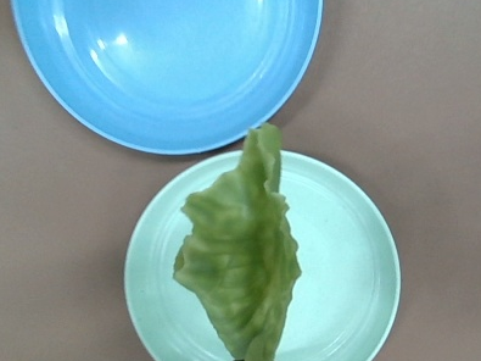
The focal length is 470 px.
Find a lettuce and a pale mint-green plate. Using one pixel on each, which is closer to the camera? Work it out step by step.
Lettuce: pixel (235, 262), depth: about 13.9 cm
Pale mint-green plate: pixel (346, 293), depth: about 35.5 cm
Compare the depths: 13.9 < 35.5
Answer: lettuce
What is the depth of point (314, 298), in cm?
35.8
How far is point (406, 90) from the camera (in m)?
0.335
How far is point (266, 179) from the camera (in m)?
0.135
